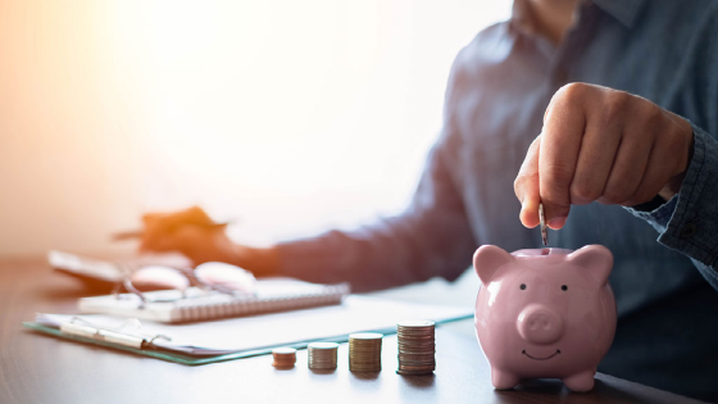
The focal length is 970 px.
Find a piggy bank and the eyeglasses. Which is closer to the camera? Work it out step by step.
Piggy bank: pixel (544, 313), depth ≈ 54.7 cm
Eyeglasses: pixel (185, 281), depth ≈ 94.0 cm
Comparison: 54.7 < 94.0
Closer to the camera: piggy bank
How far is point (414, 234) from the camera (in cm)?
117.4
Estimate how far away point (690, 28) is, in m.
0.835
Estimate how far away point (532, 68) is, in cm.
103.3
